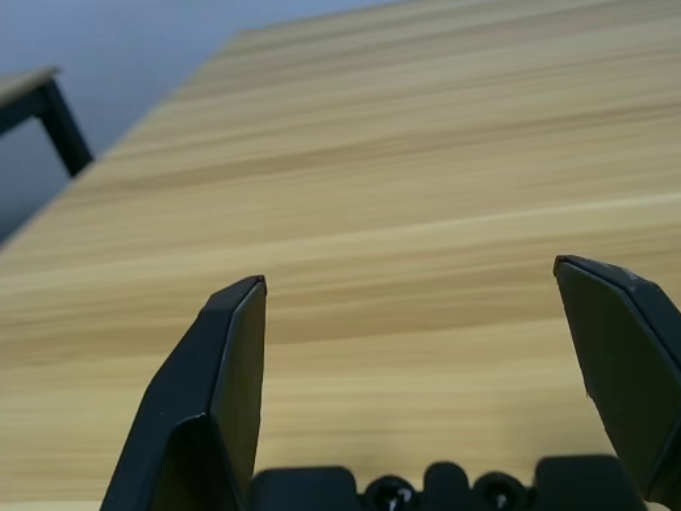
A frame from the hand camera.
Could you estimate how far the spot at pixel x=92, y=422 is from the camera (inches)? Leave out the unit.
9.2
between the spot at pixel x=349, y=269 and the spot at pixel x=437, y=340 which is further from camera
spot at pixel x=349, y=269
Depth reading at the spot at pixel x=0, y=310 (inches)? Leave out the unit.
13.0
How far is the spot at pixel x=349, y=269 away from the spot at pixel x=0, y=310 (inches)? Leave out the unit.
8.9
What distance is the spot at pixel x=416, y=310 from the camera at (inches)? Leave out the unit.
10.0
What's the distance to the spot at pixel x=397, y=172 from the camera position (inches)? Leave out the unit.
14.4
